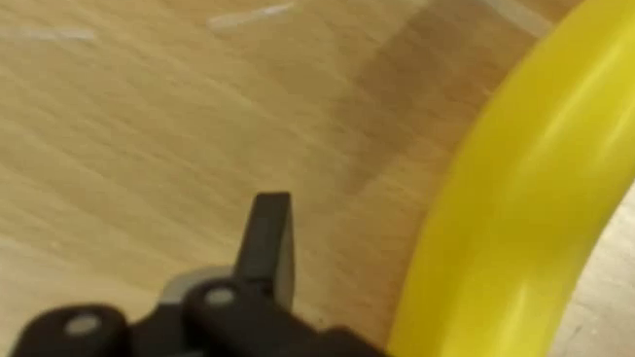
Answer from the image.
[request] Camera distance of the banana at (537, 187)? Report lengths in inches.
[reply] Roughly 4.9 in
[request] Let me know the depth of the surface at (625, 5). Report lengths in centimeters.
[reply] Roughly 12.7 cm
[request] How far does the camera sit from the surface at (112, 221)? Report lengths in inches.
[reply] Roughly 6.5 in
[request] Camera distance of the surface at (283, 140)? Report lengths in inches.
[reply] Roughly 6.5 in
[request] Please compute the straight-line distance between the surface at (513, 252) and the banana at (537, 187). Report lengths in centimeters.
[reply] Roughly 1.3 cm
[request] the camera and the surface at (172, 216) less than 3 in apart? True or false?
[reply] False
